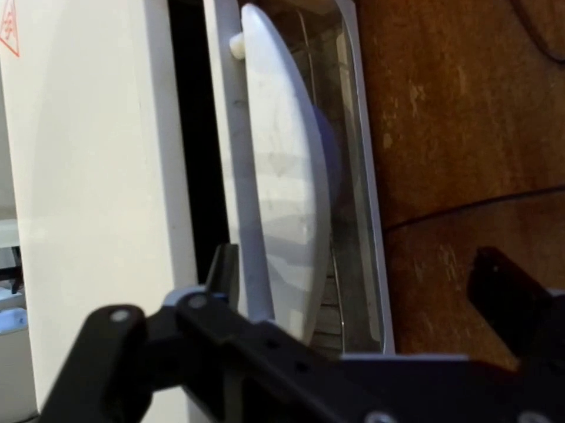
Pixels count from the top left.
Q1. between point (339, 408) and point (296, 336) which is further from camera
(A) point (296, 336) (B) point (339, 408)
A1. A

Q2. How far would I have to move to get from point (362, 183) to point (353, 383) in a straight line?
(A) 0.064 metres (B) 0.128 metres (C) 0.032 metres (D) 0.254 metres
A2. D

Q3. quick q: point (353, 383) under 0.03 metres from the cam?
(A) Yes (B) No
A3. B

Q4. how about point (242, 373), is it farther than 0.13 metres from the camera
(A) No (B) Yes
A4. A

